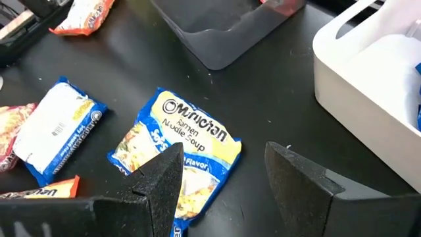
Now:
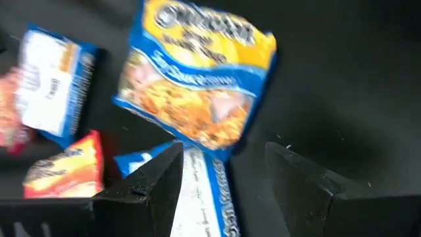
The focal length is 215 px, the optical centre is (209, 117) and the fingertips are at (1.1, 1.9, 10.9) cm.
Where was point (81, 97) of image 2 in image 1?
[77, 143]
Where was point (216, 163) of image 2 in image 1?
[175, 231]
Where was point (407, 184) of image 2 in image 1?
out of view
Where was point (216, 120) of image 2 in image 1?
[186, 193]
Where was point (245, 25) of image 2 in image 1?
[223, 130]
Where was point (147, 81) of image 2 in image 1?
[141, 149]
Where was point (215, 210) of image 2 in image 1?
out of view
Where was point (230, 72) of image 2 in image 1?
[205, 159]
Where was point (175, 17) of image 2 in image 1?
[177, 110]
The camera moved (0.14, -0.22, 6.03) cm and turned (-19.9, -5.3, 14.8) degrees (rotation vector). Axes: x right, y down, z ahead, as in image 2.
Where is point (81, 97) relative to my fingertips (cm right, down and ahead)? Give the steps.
Match in image 1: (77, 143)
Lens distortion: small
With the camera's turn undone = (77, 143) rotated by (19.9, 5.3, -14.8) degrees = (105, 98)
Parallax in x = 105 - 81 = 24 px
Pixels from centre = 105 - 209 = -104 px
Depth = (focal length × move right - pixels from centre × move ahead) / parallax = (215 × 0.14 - (-104) × 6.03) / 24 = (30.1 - (-627.12)) / 24 = 657.22 / 24 = 27.4 cm
Right of the camera ≈ -16.5 cm
Down from the camera ≈ -2.6 cm
Offset = (right, down, depth) - fingertips = (-16.5, -2.6, 27.4) - (1.1, 1.9, 10.9) = (-17.6, -4.5, 16.5) cm
Between the fingers? no
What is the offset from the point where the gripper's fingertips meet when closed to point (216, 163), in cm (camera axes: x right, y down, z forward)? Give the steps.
Match in image 1: (175, 231)
Lens distortion: small, but there's too little parallax to triangulate reliably
Depth ≈ 18.7 cm
Right of the camera = (x - centre x) × depth / focal length = (216 - 209) × 18.7 / 215 = 0.6 cm
Down from the camera = (y - centre y) × depth / focal length = (163 - 117) × 18.7 / 215 = 4.0 cm
Offset = (right, down, depth) - fingertips = (0.6, 4.0, 18.7) - (1.1, 1.9, 10.9) = (-0.5, 2.1, 7.8) cm
Between the fingers? no
